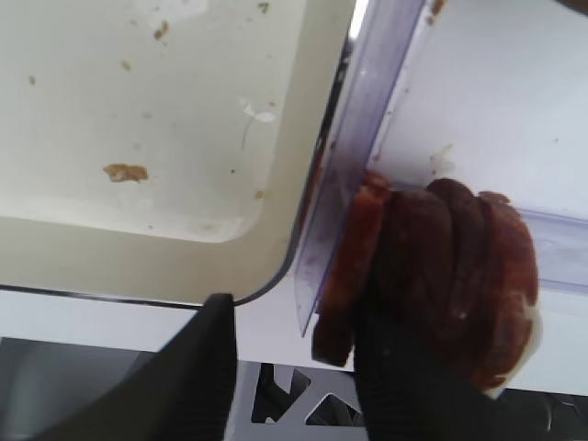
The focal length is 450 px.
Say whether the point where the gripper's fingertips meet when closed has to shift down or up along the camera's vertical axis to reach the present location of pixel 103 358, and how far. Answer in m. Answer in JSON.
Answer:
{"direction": "down", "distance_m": 0.108}

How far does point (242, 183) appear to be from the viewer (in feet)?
0.512

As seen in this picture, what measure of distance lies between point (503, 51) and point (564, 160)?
5.0cm

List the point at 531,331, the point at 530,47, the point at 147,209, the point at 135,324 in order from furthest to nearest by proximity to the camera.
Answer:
the point at 135,324 > the point at 147,209 > the point at 530,47 > the point at 531,331

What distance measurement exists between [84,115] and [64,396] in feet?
1.170

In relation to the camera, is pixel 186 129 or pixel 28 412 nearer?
pixel 186 129

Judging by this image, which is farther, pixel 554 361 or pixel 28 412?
pixel 28 412

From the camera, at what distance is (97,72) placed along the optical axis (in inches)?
5.20

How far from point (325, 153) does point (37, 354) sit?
0.365m

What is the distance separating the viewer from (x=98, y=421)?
66mm

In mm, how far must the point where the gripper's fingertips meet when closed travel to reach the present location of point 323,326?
8

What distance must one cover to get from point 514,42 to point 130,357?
0.411 meters

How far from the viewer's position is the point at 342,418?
0.317 meters

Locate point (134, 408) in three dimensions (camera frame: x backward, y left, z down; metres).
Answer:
(-0.070, 0.025, 0.031)

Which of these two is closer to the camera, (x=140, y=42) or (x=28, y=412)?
(x=140, y=42)

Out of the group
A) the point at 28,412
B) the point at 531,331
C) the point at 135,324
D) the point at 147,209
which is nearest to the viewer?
the point at 531,331

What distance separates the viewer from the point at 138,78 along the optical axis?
0.439 ft

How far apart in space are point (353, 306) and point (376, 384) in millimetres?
23

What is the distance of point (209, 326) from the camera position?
0.320ft

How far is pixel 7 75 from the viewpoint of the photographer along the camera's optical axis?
0.131 m

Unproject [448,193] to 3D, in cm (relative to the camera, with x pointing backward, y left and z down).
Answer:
(-12.9, -4.4, -0.4)

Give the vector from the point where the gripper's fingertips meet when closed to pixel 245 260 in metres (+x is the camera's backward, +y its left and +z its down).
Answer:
(-0.044, 0.018, -0.013)

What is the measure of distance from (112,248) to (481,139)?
0.134 metres

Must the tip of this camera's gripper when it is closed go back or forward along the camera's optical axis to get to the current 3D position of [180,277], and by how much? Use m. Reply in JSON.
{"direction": "forward", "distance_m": 0.040}

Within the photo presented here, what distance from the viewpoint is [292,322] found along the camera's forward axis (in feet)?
0.660

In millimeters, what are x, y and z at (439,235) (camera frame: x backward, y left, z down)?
(-117, -37, 8)

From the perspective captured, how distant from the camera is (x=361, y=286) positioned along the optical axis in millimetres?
114
